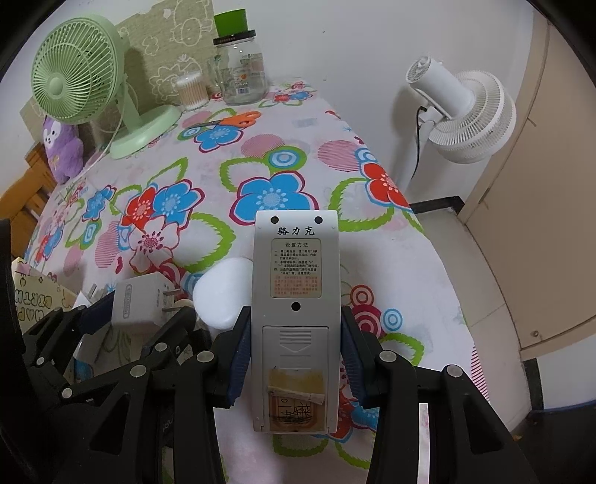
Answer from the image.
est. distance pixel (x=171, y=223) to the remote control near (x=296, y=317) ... 17 centimeters
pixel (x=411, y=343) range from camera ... 14 centimeters
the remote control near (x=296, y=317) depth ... 11 centimeters
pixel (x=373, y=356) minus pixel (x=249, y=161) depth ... -17 centimeters
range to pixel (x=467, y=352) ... 13 centimeters
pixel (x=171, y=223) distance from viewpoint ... 21 centimeters
